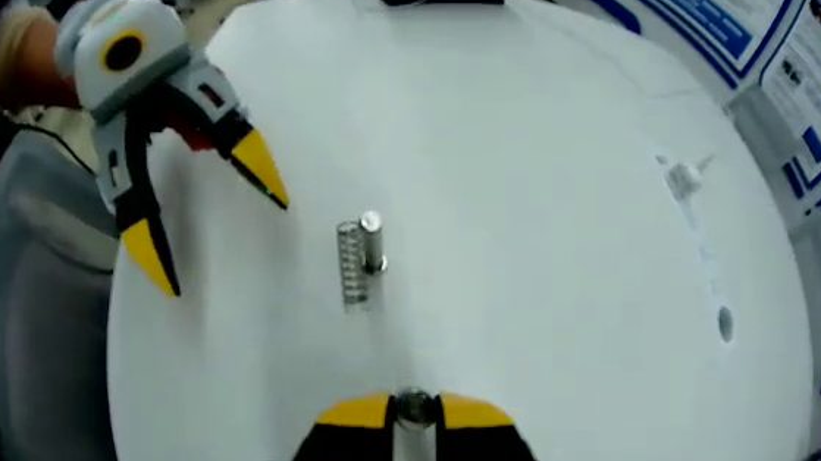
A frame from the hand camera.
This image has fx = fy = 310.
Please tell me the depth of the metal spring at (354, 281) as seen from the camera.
The camera is 191 mm from the metal spring at (354, 281).
